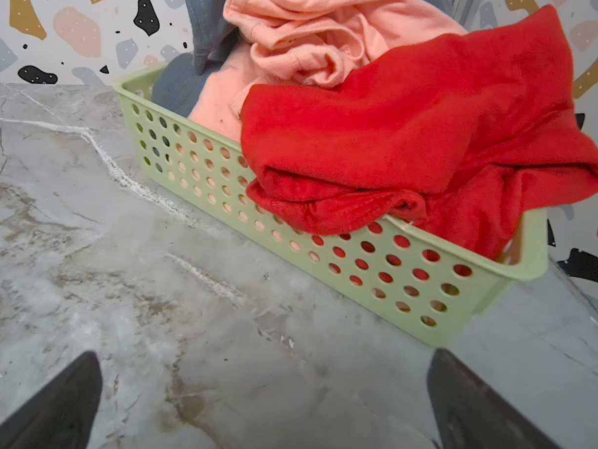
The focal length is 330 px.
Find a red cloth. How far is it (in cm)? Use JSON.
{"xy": [445, 139], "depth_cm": 16.7}
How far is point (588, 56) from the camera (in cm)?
29.8
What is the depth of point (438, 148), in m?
0.164
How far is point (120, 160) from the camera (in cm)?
32.3
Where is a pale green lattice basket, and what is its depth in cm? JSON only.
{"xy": [415, 278], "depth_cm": 17.8}
